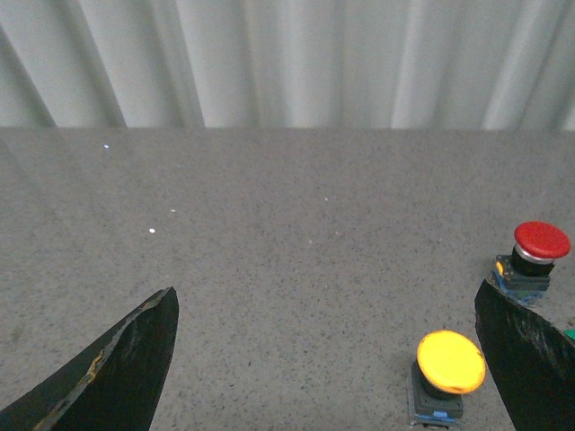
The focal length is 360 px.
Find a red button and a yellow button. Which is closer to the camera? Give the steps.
Red button: pixel (540, 238), depth ≈ 27.8 cm
Yellow button: pixel (452, 363), depth ≈ 21.0 cm
Comparison: 21.0 < 27.8
Answer: yellow button
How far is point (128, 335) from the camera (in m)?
0.08
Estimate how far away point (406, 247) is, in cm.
38.3
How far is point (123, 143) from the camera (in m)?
0.61
